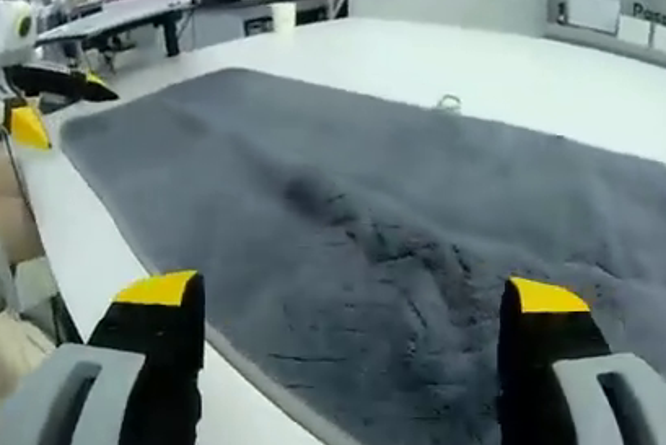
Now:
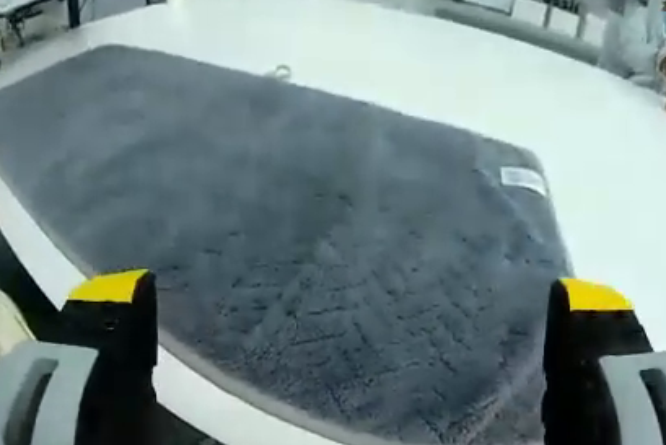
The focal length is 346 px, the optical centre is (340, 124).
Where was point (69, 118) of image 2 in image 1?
[182, 153]
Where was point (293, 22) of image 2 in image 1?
[426, 47]
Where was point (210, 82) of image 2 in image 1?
[367, 112]
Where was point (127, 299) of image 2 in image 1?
on the gripper
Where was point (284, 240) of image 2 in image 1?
hidden
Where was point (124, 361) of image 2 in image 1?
on the gripper
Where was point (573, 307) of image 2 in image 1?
on the gripper
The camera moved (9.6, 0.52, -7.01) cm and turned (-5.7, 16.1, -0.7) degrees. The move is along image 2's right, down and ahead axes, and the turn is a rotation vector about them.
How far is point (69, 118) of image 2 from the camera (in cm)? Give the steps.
In image 1: (182, 153)
Lens distortion: too large to triangulate
Depth ~ 30.5 cm
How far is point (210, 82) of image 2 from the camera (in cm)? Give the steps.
In image 1: (367, 112)
Lens distortion: too large to triangulate
Depth ~ 42.5 cm
